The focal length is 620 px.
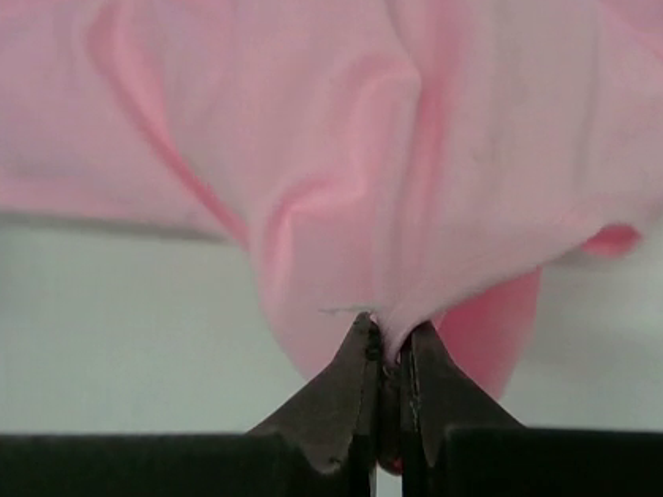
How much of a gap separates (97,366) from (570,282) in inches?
16.36

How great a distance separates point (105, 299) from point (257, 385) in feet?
0.599

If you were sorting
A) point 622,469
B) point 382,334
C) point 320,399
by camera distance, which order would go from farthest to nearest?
1. point 382,334
2. point 320,399
3. point 622,469

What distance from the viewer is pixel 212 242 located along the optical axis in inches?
20.59

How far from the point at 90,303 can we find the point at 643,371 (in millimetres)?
466

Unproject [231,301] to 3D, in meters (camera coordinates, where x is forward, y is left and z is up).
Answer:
(0.507, 0.078, -0.042)

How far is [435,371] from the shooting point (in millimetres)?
104

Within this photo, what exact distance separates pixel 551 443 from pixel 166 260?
0.534 m

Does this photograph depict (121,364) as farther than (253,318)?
Yes

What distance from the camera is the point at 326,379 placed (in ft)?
0.335

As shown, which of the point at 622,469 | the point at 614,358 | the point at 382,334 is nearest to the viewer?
the point at 622,469

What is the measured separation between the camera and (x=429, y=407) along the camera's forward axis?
88 millimetres

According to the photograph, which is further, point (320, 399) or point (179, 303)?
point (179, 303)

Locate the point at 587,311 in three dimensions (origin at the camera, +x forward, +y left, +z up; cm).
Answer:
(37.0, -15.7, -3.9)

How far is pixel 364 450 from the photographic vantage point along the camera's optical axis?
3.00 inches

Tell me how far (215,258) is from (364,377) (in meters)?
0.429

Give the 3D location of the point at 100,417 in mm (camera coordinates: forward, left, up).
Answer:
(566, 200, -147)

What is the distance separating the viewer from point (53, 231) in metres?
0.626

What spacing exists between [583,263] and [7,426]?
0.553 metres

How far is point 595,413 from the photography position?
0.361m

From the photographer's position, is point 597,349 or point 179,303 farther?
point 179,303

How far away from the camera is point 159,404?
1.751ft

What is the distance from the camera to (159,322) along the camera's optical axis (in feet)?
1.784
